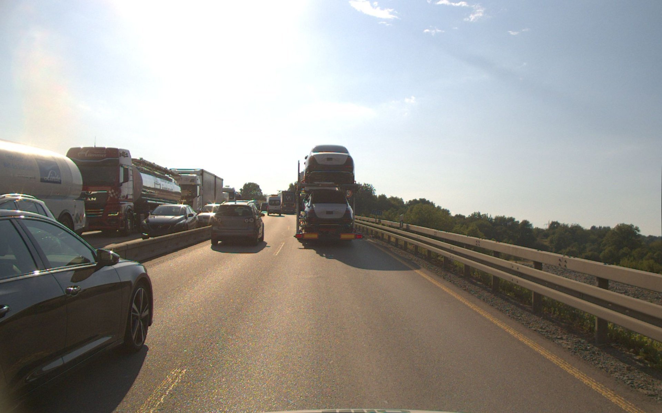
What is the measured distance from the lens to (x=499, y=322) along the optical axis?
7.56m

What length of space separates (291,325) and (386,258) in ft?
30.8

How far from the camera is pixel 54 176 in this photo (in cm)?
1820

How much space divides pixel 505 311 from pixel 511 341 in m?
2.16

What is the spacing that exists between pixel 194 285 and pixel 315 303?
2923mm

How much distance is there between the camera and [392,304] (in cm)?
883

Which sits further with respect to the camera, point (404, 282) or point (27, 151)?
point (27, 151)

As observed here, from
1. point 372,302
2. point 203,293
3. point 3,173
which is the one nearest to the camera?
point 372,302

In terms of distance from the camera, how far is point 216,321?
7229 mm

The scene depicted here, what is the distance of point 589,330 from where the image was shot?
23.4ft

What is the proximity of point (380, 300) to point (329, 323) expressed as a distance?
198 centimetres

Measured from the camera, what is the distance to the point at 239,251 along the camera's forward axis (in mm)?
18090

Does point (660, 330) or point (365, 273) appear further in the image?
point (365, 273)

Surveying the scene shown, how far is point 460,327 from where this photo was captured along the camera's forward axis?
7243 mm

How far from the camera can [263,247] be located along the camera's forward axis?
19.7m

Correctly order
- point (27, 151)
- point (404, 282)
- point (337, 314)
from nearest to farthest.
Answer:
1. point (337, 314)
2. point (404, 282)
3. point (27, 151)

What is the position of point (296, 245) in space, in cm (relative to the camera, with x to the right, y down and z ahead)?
(-152, 153, 2098)

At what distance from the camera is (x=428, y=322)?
7384 millimetres

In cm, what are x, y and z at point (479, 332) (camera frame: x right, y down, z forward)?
(177, 153, 689)

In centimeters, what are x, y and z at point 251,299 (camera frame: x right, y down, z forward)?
(-138, 149, 904)

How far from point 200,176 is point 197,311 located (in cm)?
3680

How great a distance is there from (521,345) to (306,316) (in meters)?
2.96

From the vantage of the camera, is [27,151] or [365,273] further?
[27,151]
